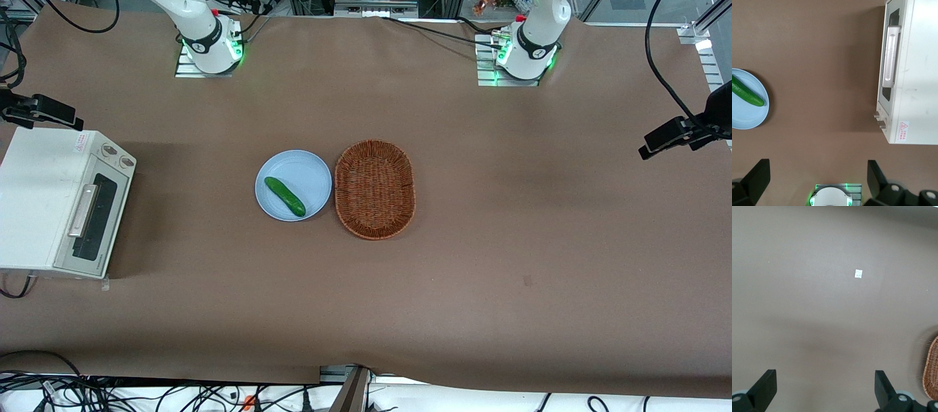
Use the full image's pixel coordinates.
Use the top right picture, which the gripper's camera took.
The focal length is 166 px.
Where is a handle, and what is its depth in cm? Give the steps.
Location: (890, 56)
Opposite edges: (886, 87), (894, 25)
Span in the image = √((894 − 886)² + (87 − 25)²) = 63 px
Real span ≈ 13.4 cm
Distance from the camera = focal length × real span / span in the image = 166 × 13.4 / 63 = 35.3 cm
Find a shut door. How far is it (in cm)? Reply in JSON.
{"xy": [887, 94], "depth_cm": 44.7}
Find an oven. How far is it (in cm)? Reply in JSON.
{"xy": [933, 73], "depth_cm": 35.4}
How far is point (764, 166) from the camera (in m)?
0.125
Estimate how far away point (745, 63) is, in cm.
56.4
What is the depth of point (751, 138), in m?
0.657
